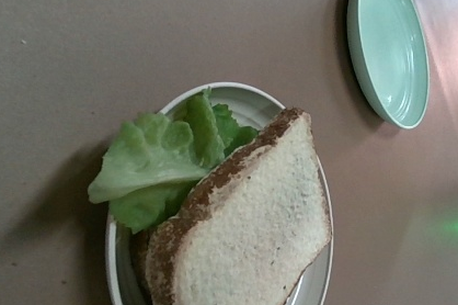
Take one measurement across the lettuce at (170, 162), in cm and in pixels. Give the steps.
Real size ≈ 4.6 cm
Edges: (132, 122), (192, 185)
Apparent size = √((192 - 132)² + (185 - 122)²) = 87 px
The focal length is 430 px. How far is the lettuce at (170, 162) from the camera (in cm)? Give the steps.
Depth = focal length × real size / apparent size = 430 × 4.6 / 87 = 22.7 cm
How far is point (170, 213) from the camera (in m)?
0.222
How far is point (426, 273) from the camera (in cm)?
57.9
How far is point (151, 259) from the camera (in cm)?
20.7
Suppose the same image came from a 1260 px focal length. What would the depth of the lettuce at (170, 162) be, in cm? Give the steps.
Depth = focal length × real size / apparent size = 1260 × 4.6 / 87 = 66.6 cm
